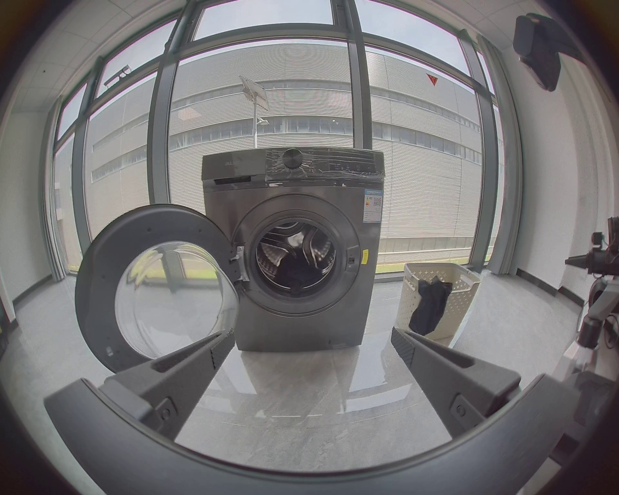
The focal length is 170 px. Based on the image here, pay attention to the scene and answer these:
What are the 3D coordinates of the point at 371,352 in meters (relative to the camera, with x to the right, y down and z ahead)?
(0.296, 0.501, 0.687)

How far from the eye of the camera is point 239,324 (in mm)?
625

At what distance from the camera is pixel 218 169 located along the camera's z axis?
1.451 feet

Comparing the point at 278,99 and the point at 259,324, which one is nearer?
the point at 259,324

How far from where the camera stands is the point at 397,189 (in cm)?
112.1

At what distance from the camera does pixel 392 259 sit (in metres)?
1.335

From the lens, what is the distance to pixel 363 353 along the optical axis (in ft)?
2.263

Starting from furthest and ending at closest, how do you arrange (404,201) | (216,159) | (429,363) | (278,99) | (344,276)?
(404,201), (278,99), (344,276), (216,159), (429,363)

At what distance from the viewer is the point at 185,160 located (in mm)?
980

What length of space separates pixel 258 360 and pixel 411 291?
78.3 centimetres

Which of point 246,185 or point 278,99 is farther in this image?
point 278,99

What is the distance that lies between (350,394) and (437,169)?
1.610 metres

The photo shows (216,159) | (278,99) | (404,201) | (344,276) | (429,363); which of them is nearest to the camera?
(429,363)

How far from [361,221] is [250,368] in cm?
75.0

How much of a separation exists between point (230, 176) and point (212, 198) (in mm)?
92

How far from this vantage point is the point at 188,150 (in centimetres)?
96.1

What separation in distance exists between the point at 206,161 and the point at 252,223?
0.818 feet

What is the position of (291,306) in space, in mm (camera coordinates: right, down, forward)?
(-65, 224, 614)

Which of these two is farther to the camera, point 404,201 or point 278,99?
point 404,201

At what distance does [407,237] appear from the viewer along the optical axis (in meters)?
1.266

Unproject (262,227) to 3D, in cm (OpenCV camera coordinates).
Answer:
(-14.7, -6.2, 52.2)

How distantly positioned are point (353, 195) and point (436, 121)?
1.356 metres

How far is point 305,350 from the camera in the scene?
694mm
